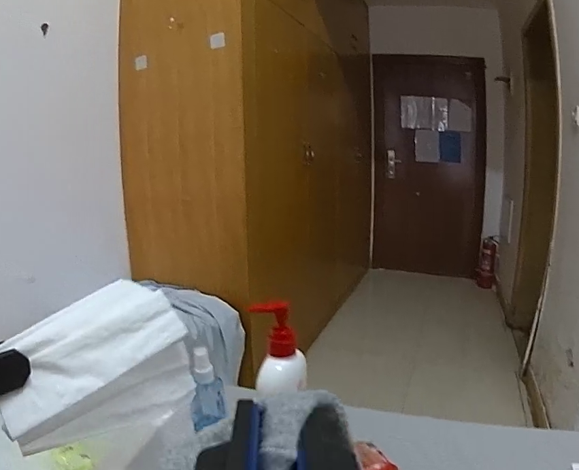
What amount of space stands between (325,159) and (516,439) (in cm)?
210.5

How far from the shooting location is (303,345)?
87.87 inches

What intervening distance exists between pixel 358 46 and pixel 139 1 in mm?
2080

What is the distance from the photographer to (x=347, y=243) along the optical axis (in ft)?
9.920

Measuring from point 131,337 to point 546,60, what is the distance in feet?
9.073

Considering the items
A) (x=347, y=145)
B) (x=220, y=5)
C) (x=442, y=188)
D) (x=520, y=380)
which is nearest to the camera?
(x=220, y=5)

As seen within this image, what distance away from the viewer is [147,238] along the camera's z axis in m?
1.695

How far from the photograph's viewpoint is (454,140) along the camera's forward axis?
348.2 centimetres

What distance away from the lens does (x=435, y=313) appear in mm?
2827

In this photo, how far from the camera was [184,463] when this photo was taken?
10.8 cm

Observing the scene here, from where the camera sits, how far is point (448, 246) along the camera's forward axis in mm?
3659

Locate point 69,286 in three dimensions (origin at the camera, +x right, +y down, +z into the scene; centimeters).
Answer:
(-83.4, 17.2, 142.3)

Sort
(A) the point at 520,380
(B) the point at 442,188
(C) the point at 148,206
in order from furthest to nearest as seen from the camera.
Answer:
1. (B) the point at 442,188
2. (A) the point at 520,380
3. (C) the point at 148,206

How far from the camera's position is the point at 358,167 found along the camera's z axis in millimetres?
3252

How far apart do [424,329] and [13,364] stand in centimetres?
267.8

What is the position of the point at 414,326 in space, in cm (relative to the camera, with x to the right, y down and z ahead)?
(83.3, 58.3, 262.8)

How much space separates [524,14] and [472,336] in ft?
7.091

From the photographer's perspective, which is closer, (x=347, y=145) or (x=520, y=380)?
(x=520, y=380)

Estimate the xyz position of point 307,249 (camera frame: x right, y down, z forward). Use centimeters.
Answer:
(9.6, 7.4, 218.2)

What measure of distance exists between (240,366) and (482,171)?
2.902m

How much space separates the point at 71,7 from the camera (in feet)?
4.225

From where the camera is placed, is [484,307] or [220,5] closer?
[220,5]

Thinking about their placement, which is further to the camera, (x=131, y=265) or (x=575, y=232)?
(x=131, y=265)
